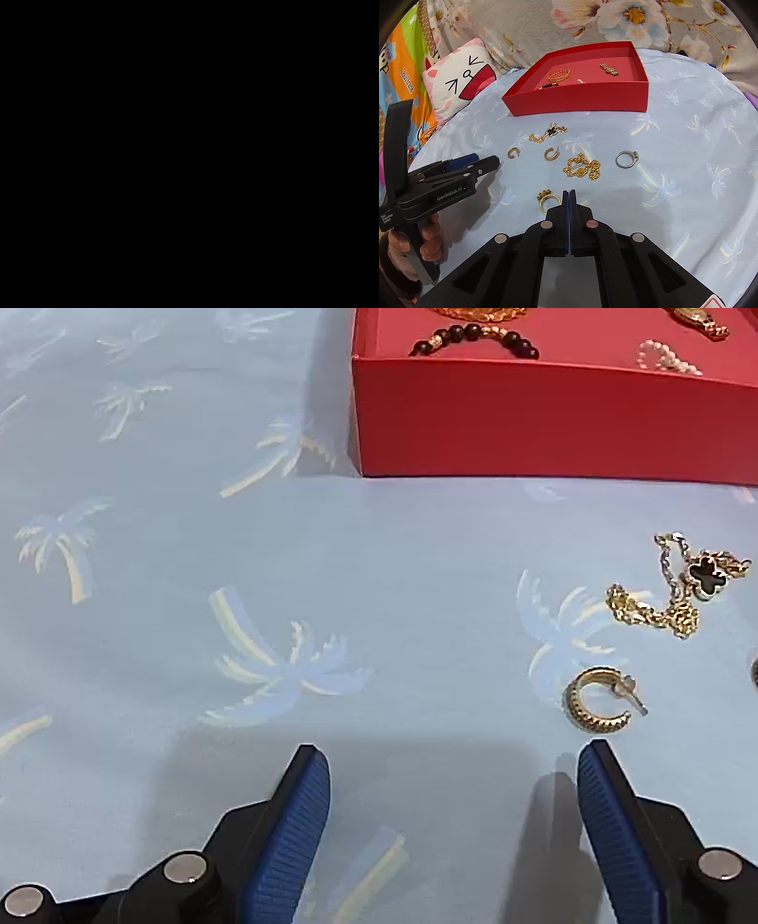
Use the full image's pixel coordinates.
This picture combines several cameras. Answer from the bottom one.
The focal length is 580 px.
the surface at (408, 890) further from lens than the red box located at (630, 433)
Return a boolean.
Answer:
false
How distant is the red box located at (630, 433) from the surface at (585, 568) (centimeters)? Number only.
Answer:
5.2
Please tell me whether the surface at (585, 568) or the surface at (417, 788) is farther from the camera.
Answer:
surface at (585, 568)
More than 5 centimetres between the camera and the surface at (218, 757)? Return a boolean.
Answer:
true
